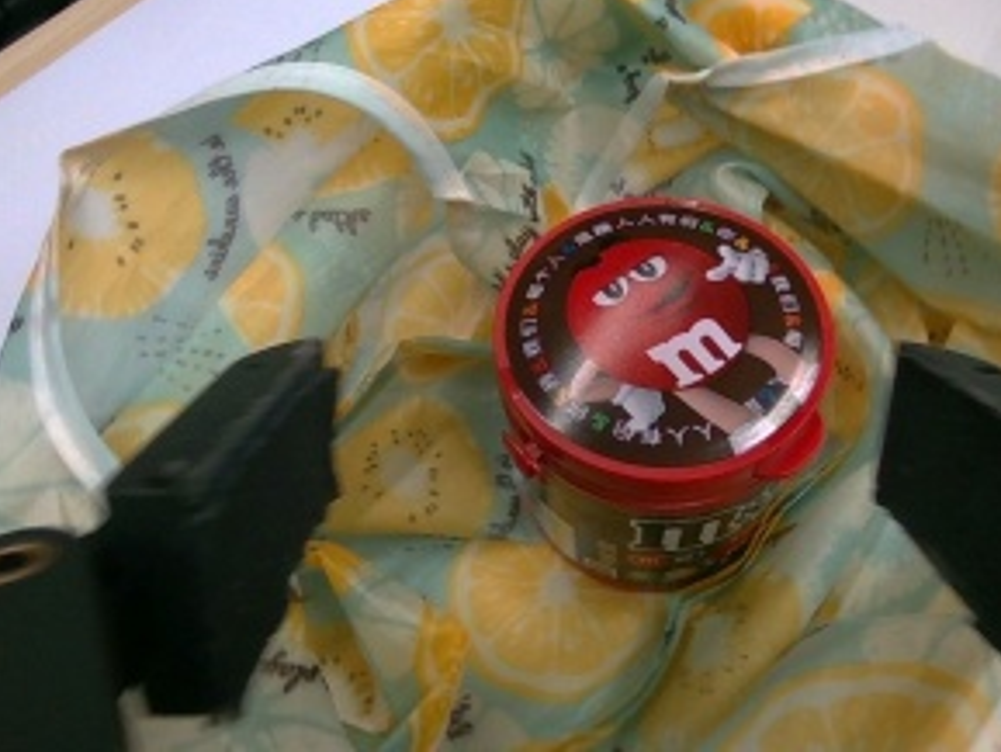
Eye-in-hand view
Quick check: width of the red lid?
6.1 cm
I'm wondering how far the red lid located at (666, 344) is from the lemon-print cloth bag located at (597, 67).
10.7 cm
Is the red lid nearer the camera than the lemon-print cloth bag, or is it the reverse?
The red lid
